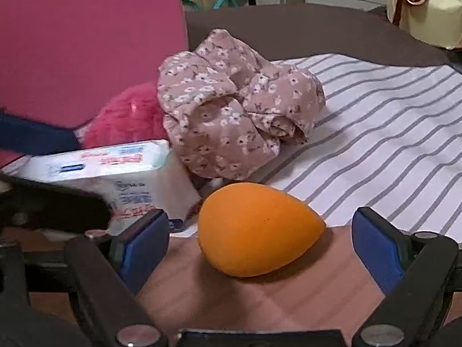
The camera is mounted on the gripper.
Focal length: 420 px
Operator: Tell me the distance from the viewpoint to the pink fluffy ball.
1) 7.8 inches
2) 12.0 inches
Robot: 1
Operator: In this image, is the orange egg-shaped sponge narrower than 4 inches?
1) No
2) Yes
Robot: 2
Operator: From the orange egg-shaped sponge at (255, 230), how far is the white tissue pack at (141, 178)?
1) 2.2 inches
2) 0.9 inches
3) 1.4 inches
Robot: 1
